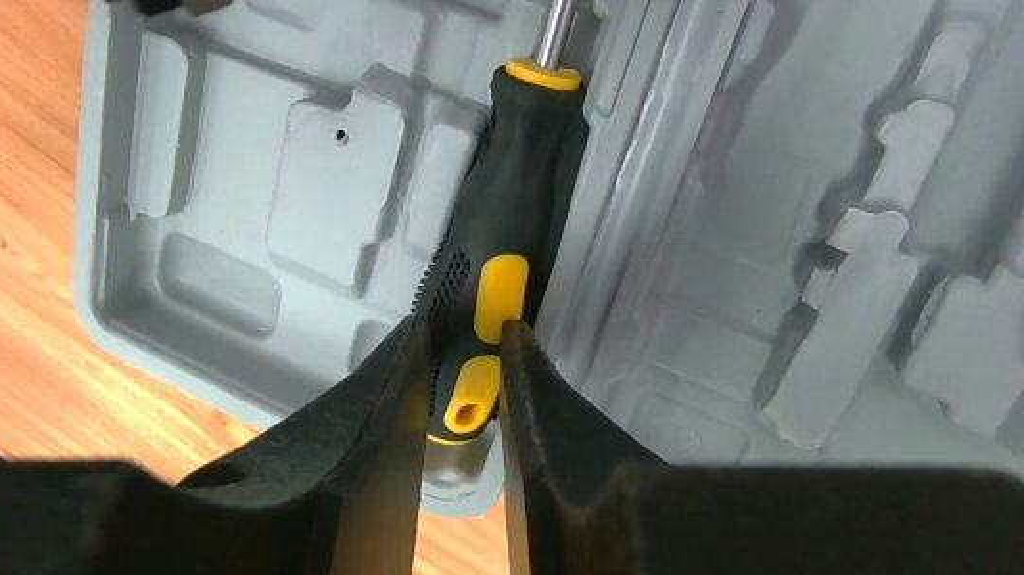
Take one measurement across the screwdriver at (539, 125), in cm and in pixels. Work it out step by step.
True size ≈ 1.9 cm
Endpoints: (491, 109), (584, 141)
Size in the image = sqrt((584 - 491)^2 + (141 - 109)^2) = 98 px
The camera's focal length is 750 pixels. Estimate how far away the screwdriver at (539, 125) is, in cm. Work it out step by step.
Depth = focal length * true size / size in the image = 750 * 1.9 / 98 = 14.5 cm
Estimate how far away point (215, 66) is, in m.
0.174
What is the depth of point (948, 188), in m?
0.130
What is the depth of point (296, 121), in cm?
16.3
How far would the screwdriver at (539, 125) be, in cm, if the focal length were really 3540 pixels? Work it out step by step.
Depth = focal length * true size / size in the image = 3540 * 1.9 / 98 = 68.6 cm
